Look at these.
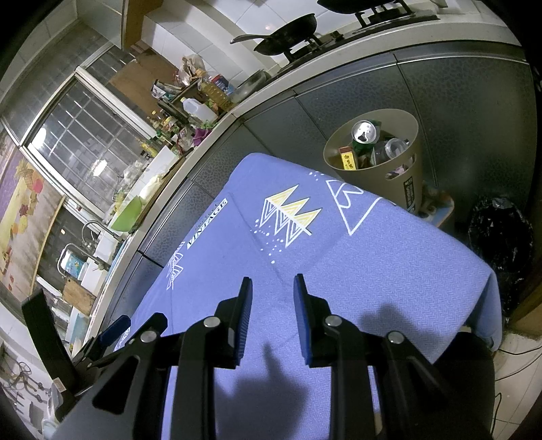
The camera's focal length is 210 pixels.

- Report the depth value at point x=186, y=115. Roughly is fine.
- Around 1046 mm.
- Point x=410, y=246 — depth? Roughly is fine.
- Around 166 mm.
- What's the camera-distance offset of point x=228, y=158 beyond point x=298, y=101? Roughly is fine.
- Around 289 mm.
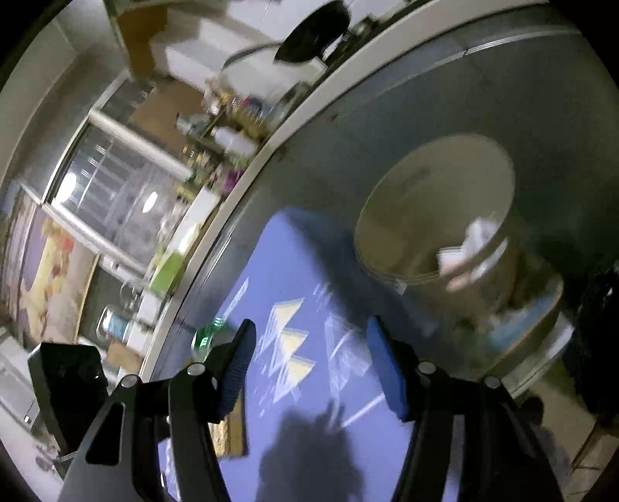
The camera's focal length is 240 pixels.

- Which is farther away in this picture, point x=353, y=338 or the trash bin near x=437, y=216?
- The trash bin near x=437, y=216.
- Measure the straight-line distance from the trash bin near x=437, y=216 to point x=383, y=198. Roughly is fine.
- Around 92 mm.
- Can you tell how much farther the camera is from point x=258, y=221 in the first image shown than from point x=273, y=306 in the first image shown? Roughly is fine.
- Around 122 mm.
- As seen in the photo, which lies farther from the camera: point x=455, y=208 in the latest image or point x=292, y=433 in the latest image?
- Point x=455, y=208 in the latest image.
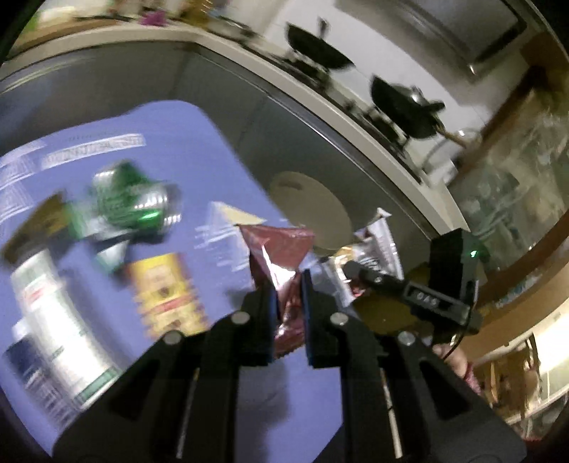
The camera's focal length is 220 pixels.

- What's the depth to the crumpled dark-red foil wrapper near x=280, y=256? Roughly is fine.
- Around 115 mm.
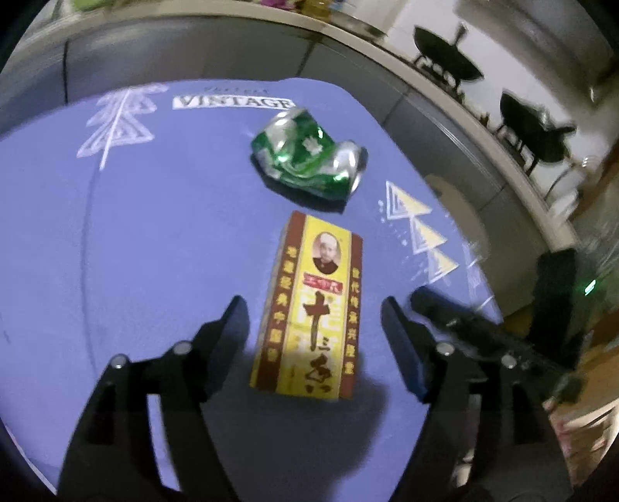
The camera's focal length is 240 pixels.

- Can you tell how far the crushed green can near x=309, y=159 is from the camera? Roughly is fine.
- Around 193 mm.
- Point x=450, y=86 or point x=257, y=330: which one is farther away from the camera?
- Point x=450, y=86.
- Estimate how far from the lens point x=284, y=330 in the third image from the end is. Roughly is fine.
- Around 253 mm.
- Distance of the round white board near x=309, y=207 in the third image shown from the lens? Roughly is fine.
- Around 569 mm.
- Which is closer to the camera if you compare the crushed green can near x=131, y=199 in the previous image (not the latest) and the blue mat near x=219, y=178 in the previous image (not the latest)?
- The crushed green can.
